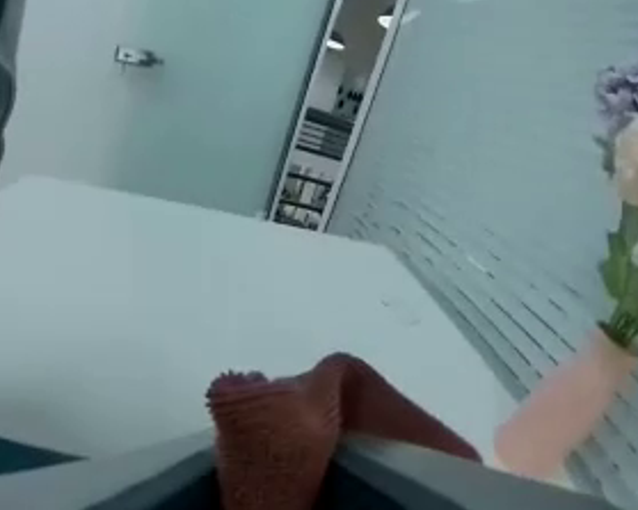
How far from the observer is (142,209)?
433mm

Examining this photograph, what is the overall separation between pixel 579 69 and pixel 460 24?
0.954 ft

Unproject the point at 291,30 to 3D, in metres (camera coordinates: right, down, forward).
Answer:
(-0.110, -1.061, 1.461)

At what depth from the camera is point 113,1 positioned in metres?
1.181

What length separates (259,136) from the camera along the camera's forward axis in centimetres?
164.1

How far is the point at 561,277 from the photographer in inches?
12.98

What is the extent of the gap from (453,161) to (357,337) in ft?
1.108

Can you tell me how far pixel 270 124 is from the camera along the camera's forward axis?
1.633 metres

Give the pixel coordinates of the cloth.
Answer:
(277, 472)

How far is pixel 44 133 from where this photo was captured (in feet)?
4.405

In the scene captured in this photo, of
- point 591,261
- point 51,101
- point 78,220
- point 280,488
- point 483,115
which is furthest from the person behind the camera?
point 51,101

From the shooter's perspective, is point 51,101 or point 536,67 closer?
point 536,67

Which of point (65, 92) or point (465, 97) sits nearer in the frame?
point (465, 97)

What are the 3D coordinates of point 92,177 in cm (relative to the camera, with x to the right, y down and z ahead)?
(-113.3, -39.6, 149.8)

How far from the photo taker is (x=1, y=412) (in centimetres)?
14.1

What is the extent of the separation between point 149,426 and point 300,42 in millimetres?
1731

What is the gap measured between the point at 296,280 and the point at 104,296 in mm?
212

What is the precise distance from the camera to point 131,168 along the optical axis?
153.5cm
